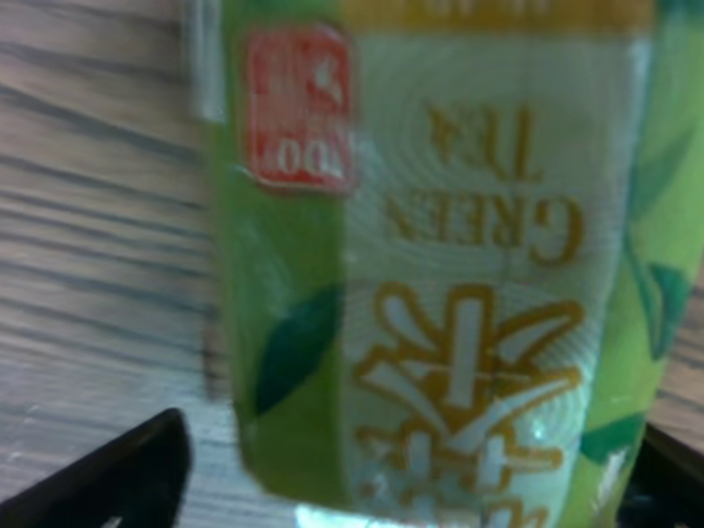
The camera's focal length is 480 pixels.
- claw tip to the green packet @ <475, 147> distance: 66mm
